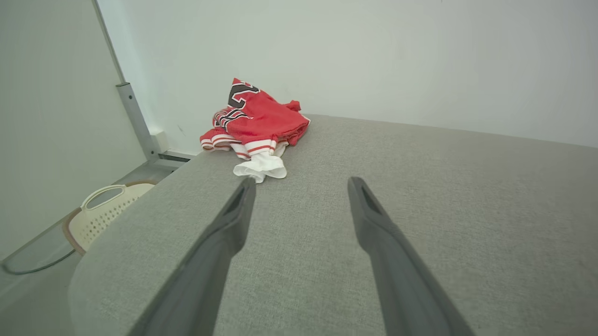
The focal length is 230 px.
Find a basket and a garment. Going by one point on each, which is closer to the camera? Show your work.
Basket: pixel (88, 222), depth ≈ 57.9 cm
Garment: pixel (260, 125), depth ≈ 36.1 cm
Compare the depths: 36.1 < 57.9
Closer: garment
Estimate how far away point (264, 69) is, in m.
0.686
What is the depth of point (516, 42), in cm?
48.1
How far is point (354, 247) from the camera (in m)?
0.222
